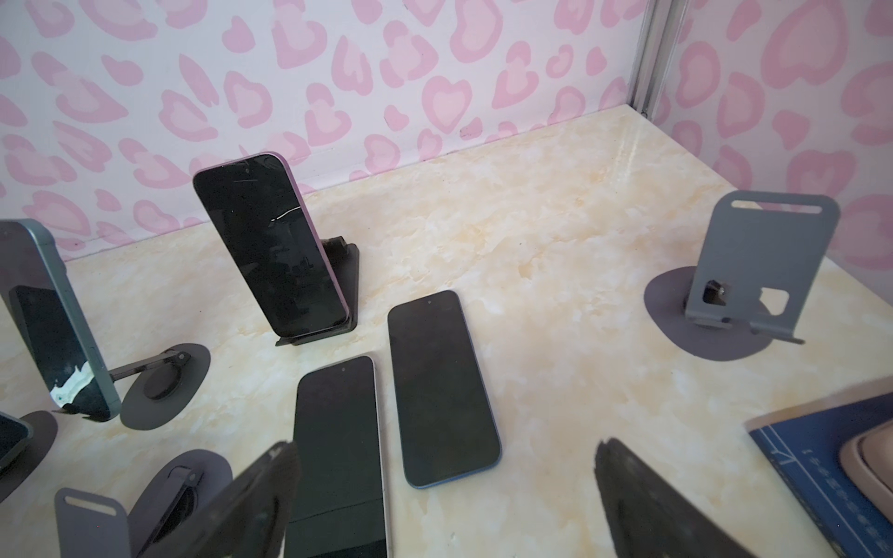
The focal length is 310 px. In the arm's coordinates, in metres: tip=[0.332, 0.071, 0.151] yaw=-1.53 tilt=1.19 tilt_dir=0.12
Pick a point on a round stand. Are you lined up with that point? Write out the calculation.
Round stand: pixel (163, 390)
Where the gripper would land if lowered vertically: (487, 517)
Gap right in the picture ≈ -0.301 m
Gap up in the picture ≈ 0.101 m
Picture right, in the arm's axes = (cos(yaw), sin(yaw)) = (cos(-1.53), sin(-1.53)) = (0.041, -0.999)
Picture up, in the arm's axes = (-sin(yaw), cos(yaw)) = (0.999, 0.041)
Move = gap right * picture right + gap up * picture up = -0.301 * (0.041, -0.999) + 0.101 * (0.999, 0.041) = (0.089, 0.305) m
New position = tip + move = (0.332, 0.071) + (0.089, 0.305) = (0.421, 0.376) m
Length of the move = sqrt(0.089^2 + 0.305^2) = 0.318 m
Lined up (within 0.02 m)? 0.318 >= 0.02, so no
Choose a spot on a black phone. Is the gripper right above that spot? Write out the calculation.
Black phone: pixel (339, 518)
Where the gripper would land if lowered vertically: (487, 517)
Gap right in the picture ≈ -0.098 m
Gap up in the picture ≈ 0.002 m
Picture right, in the arm's axes = (cos(yaw), sin(yaw)) = (cos(-1.53), sin(-1.53)) = (0.041, -0.999)
Picture up, in the arm's axes = (-sin(yaw), cos(yaw)) = (0.999, 0.041)
Move = gap right * picture right + gap up * picture up = -0.098 * (0.041, -0.999) + 0.002 * (0.999, 0.041) = (-0.002, 0.098) m
New position = tip + move = (0.332, 0.071) + (-0.002, 0.098) = (0.330, 0.169) m
Length of the move = sqrt((-0.002)^2 + 0.098^2) = 0.098 m
Lined up (within 0.02 m)? 0.098 >= 0.02, so no
